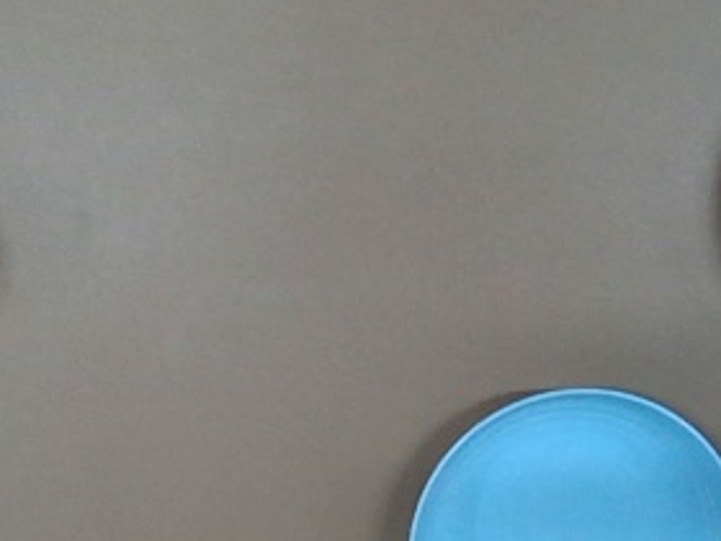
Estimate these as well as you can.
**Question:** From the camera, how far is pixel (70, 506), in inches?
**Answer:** 23.0

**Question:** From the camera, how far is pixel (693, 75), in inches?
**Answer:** 23.5

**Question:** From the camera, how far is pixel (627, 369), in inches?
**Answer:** 23.6

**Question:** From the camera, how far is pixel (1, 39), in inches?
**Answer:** 22.7

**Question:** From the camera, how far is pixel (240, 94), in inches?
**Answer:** 23.0

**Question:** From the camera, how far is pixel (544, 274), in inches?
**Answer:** 23.4

